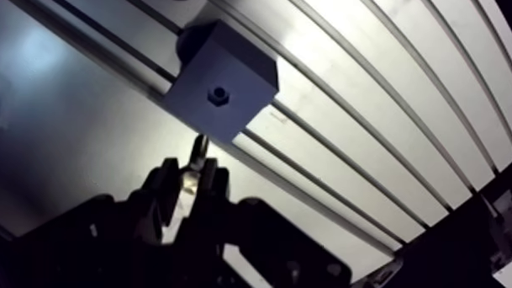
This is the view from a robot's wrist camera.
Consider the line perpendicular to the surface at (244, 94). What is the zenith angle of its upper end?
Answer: Around 1 degree.
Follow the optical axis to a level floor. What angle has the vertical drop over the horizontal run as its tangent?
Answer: Around 55 degrees.
